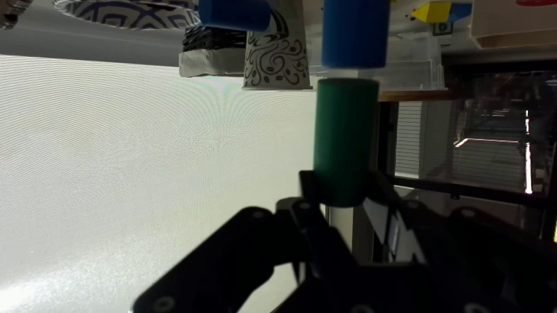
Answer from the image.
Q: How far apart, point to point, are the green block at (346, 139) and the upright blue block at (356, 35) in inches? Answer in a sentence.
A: A straight line from the green block at (346, 139) to the upright blue block at (356, 35) would be 1.7 in long.
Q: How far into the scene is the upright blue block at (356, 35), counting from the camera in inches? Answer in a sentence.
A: The z-distance from the camera to the upright blue block at (356, 35) is 5.2 in.
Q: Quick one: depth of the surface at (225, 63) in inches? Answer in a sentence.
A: Along the camera's viewing axis, the surface at (225, 63) is 17.6 in out.
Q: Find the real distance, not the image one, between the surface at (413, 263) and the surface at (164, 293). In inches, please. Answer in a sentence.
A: Between the surface at (413, 263) and the surface at (164, 293), the distance is 2.8 in.
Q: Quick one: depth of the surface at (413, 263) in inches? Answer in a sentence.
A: From the look of it, the surface at (413, 263) is 3.8 in from the camera.
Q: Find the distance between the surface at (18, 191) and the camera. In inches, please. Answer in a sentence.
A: In camera coordinates, the surface at (18, 191) has a depth of 20.8 in.
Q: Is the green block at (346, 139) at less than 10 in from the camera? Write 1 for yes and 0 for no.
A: 1
